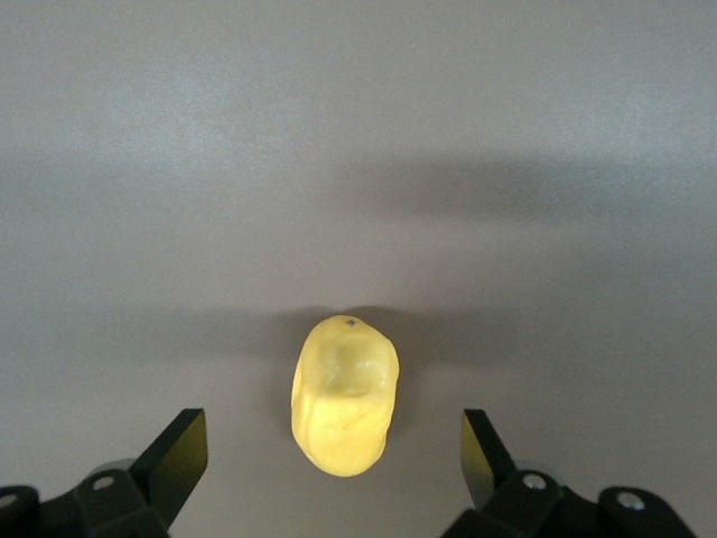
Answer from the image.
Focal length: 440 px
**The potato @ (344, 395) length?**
8.3 cm

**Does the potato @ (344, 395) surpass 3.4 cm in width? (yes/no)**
yes

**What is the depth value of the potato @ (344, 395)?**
21.5 cm

